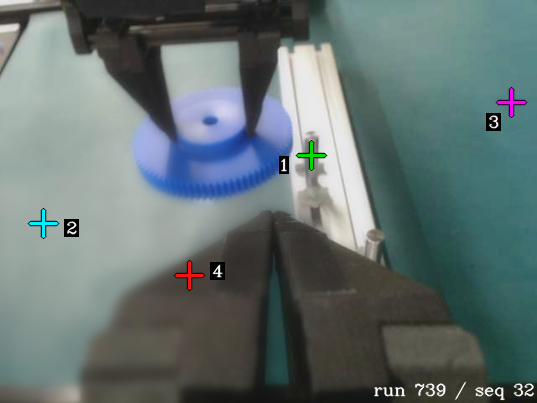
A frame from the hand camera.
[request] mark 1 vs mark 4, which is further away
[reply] mark 1
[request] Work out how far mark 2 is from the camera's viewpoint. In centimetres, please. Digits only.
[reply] 48.5
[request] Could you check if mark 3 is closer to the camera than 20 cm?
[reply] No.
